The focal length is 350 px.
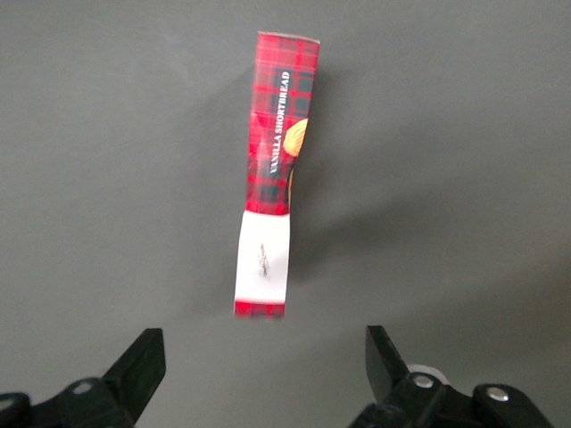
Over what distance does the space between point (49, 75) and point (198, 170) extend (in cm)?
15.3

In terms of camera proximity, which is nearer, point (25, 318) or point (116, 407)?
point (116, 407)

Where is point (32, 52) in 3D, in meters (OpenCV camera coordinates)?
(-0.224, -0.146, 0.302)

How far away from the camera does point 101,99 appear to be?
31.6 centimetres

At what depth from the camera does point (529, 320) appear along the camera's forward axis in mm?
410

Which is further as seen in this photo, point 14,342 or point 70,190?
point 14,342

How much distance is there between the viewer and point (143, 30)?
0.990 feet

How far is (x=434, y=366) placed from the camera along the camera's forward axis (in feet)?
1.39

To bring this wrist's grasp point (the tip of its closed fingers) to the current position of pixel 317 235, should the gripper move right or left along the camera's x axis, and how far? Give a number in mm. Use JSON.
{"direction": "right", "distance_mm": 43}

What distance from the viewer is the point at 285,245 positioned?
262 mm

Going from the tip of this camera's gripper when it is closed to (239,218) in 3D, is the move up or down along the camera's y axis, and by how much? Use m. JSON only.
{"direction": "up", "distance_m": 0.052}

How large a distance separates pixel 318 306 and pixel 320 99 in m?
0.22

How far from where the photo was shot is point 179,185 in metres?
0.34

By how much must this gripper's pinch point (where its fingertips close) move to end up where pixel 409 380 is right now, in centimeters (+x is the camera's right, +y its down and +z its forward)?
(4.9, -0.3, -5.9)

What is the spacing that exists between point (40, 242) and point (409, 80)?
0.40 metres

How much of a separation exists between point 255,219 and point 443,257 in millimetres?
237

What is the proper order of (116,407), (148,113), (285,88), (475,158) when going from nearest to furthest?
(116,407) → (285,88) → (148,113) → (475,158)

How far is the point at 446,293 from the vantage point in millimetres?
394

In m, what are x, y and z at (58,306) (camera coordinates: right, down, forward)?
(-0.250, 0.096, 0.374)

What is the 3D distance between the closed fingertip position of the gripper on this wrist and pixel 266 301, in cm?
11.2

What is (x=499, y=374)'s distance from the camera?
432mm

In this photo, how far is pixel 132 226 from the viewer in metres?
0.35

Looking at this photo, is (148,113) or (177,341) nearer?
(148,113)

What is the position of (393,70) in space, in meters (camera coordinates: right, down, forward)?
(0.098, -0.138, 0.322)

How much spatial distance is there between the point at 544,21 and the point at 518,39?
0.082 ft

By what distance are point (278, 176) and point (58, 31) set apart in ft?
0.79

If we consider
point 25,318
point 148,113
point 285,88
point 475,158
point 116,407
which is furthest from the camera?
point 25,318
